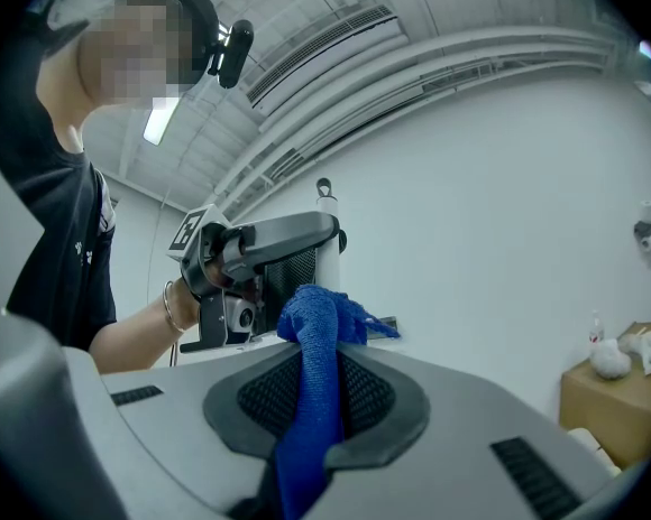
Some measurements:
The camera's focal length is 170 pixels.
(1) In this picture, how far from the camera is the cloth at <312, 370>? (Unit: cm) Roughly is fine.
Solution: Around 9 cm
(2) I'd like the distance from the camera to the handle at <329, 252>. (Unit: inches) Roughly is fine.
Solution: Around 5 in
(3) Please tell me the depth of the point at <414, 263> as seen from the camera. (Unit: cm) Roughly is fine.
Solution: Around 83 cm
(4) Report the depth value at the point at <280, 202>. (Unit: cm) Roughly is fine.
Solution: Around 174 cm
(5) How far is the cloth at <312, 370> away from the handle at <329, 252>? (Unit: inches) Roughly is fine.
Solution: Around 3 in
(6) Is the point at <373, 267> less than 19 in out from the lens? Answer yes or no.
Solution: No
